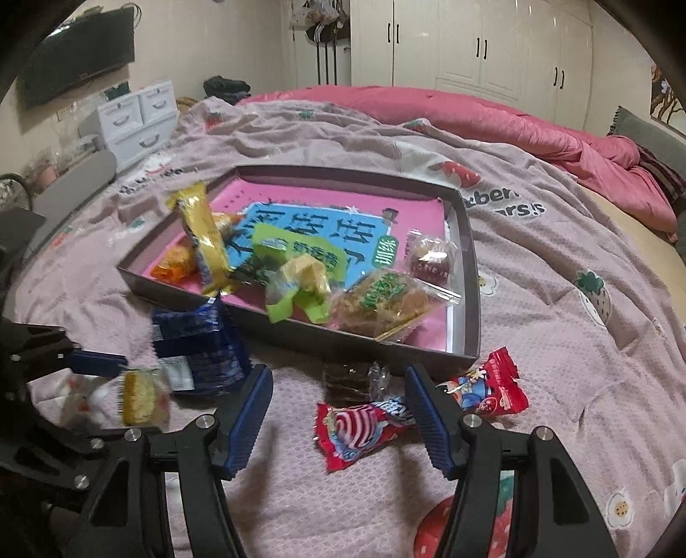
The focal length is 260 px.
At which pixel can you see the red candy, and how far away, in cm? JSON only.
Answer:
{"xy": [360, 429], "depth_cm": 12.1}

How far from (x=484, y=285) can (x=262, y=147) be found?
1.417ft

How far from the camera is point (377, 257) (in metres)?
0.23

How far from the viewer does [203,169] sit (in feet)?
1.23

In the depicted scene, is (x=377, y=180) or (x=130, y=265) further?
(x=377, y=180)

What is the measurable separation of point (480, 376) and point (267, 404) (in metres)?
0.11

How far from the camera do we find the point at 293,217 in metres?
0.27

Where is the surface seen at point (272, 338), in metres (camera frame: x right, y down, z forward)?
(-0.043, 0.024, 0.163)

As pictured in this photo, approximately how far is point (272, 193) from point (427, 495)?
1.121ft

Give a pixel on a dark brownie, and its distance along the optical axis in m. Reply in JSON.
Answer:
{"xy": [352, 380], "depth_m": 0.136}

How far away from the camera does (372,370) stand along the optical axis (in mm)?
137

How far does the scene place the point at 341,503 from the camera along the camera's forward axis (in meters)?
0.10

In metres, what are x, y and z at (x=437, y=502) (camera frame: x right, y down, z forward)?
(0.050, 0.104, 0.099)

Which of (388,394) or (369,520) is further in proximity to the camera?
(388,394)

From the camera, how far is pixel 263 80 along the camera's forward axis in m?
2.03

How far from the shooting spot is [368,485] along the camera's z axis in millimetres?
110

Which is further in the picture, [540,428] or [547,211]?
[547,211]

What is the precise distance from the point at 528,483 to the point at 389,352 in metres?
0.10

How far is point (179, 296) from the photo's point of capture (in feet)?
0.54
